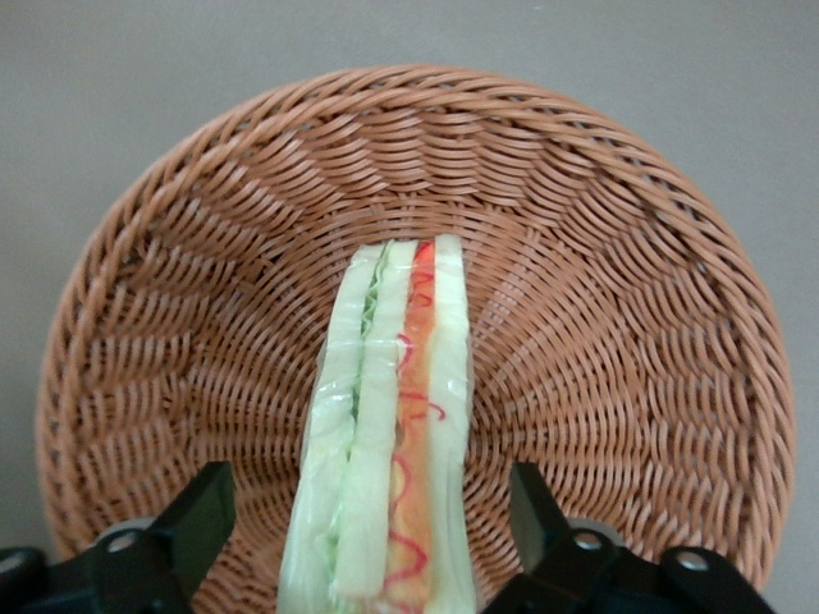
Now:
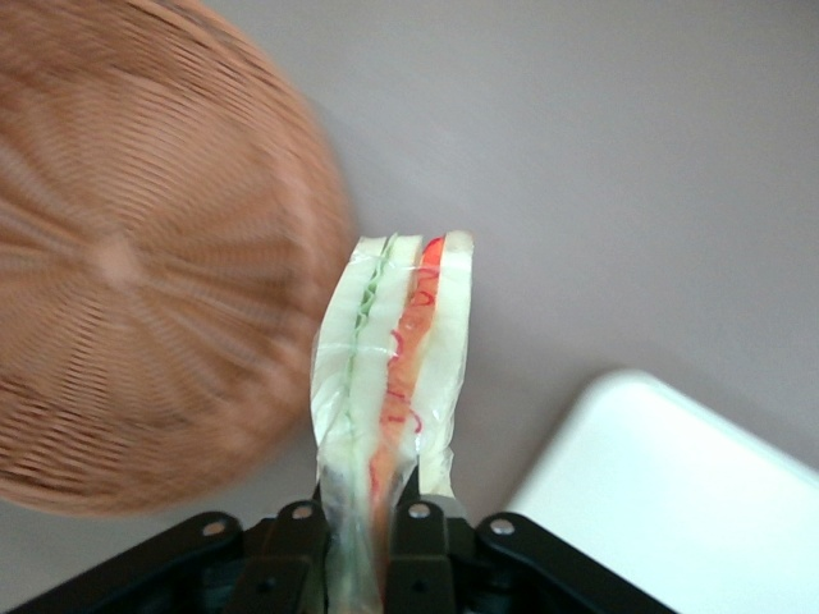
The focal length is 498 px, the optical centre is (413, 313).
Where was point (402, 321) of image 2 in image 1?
moved
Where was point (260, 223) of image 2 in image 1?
[605, 417]
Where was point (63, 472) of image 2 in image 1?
out of view
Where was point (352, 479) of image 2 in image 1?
moved
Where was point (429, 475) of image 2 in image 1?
moved
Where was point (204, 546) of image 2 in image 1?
on the gripper
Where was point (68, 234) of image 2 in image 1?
hidden
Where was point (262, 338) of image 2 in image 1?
hidden
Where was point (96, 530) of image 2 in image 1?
out of view
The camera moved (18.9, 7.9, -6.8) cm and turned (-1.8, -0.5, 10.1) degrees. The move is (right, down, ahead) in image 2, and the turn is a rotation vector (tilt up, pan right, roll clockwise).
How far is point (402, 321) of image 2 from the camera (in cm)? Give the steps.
Match in image 1: it moved, so can't triangulate
Depth by eye ≈ 15.8 cm
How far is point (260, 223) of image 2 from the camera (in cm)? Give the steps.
Match in image 1: (605, 417)
Lens distortion: small
With the camera's turn undone = (605, 417) rotated by (1.8, 0.5, -10.1) degrees = (623, 366)
Parallax in x = 623 - 260 = 363 px
Pixels from centre = 623 - 413 = 210 px
Depth = (focal length × move right - pixels from centre × move ahead) / parallax = (498 × 18.9 - 210 × (-6.8)) / 363 = (9412.2 - (-1428)) / 363 = 10840.2 / 363 = 29.9 cm
